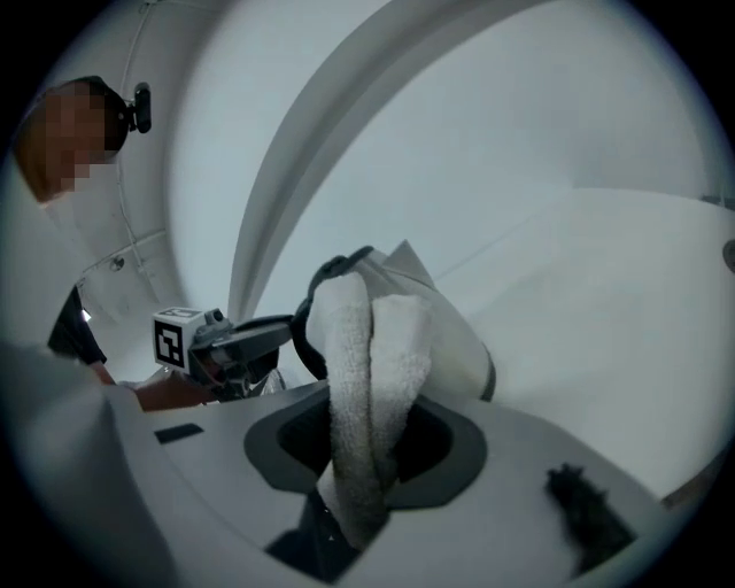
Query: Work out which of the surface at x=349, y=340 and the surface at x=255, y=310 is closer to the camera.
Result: the surface at x=349, y=340
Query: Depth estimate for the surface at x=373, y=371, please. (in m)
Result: 0.073 metres
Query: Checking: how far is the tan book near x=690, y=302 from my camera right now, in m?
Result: no tan book in this image
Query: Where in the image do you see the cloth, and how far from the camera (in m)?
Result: x=369, y=343, 0.079 metres
